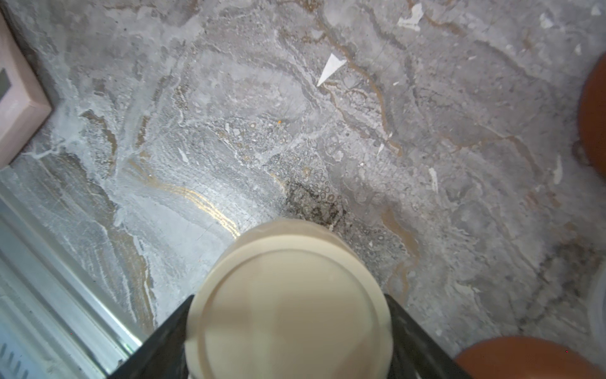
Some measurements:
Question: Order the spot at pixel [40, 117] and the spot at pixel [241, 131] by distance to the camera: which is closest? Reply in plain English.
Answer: Closer: the spot at pixel [241, 131]

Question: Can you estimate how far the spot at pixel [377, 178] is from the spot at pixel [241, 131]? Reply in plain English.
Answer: It comes to 9.2 cm.

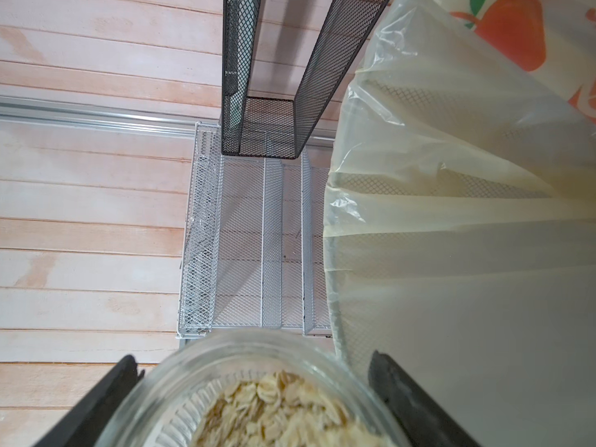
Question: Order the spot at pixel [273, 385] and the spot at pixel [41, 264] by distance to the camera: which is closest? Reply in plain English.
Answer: Closer: the spot at pixel [273, 385]

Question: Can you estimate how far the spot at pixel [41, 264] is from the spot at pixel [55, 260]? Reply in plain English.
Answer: It comes to 2.4 cm.

